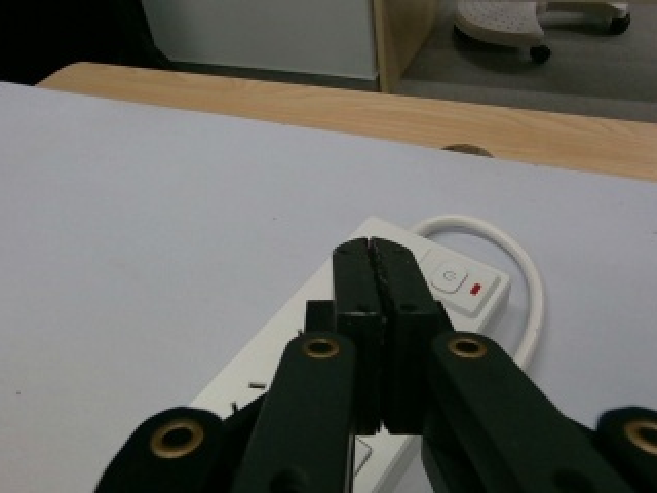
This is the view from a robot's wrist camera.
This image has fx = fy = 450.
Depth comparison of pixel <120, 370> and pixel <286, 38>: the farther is pixel <286, 38>.
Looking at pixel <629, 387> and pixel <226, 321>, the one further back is pixel <226, 321>.
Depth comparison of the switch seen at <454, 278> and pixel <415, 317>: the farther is the switch seen at <454, 278>.
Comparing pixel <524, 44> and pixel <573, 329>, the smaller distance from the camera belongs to pixel <573, 329>.
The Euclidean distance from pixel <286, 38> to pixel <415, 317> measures 1.582 meters.
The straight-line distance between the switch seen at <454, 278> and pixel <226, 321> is 0.126 meters.
